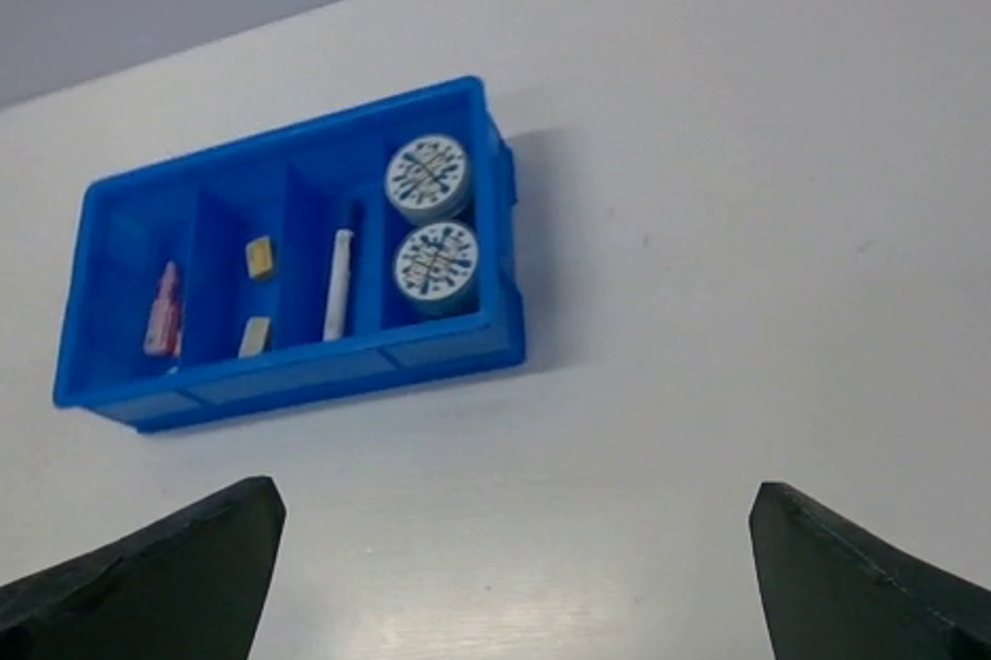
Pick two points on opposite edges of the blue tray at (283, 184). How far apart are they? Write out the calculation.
Real size ≈ 20.5 cm
Edge pixels: (256, 136), (306, 402)
Size in the image = √((306 − 256)² + (402 − 136)²) = 271 px
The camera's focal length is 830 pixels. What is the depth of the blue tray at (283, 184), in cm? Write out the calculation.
Depth = focal length × real size ÷ size in the image = 830 × 20.5 ÷ 271 = 62.8 cm
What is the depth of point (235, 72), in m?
0.78
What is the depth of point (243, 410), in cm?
63.5
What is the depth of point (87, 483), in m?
0.67
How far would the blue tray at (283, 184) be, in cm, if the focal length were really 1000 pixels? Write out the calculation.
Depth = focal length × real size ÷ size in the image = 1000 × 20.5 ÷ 271 = 75.6 cm
